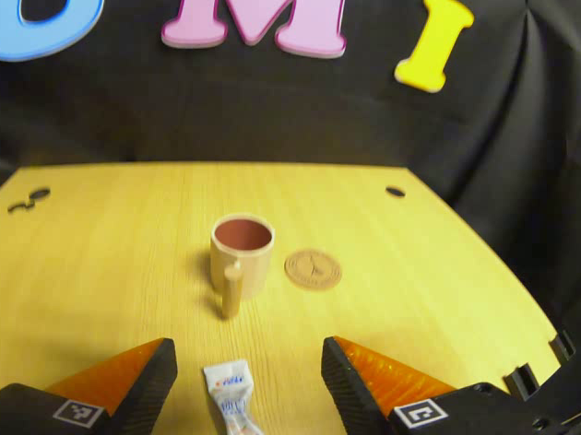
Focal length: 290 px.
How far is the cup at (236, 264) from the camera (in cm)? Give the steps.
Physical span: about 7.2 cm
Edges: (210, 264), (269, 264)
Apparent span = 269 - 210 = 59 px
Depth = focal length * physical span / apparent span = 290 * 7.2 / 59 = 35.4 cm
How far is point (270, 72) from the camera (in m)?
0.52
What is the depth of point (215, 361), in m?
0.30
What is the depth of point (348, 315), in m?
0.37
